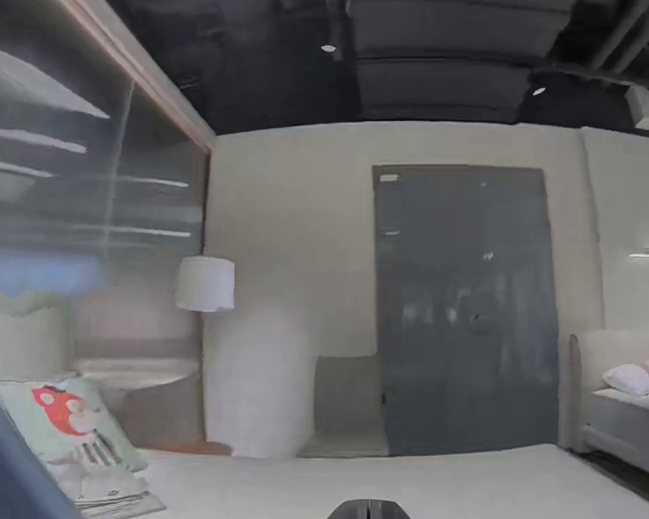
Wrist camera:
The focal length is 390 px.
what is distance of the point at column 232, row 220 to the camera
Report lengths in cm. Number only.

322.6

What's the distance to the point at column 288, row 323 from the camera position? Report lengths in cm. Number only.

295.8

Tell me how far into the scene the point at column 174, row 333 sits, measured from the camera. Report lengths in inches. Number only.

103.0

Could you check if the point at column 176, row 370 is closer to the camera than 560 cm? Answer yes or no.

yes

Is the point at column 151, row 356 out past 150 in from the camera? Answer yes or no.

no

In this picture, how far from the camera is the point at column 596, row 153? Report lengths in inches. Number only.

114.1

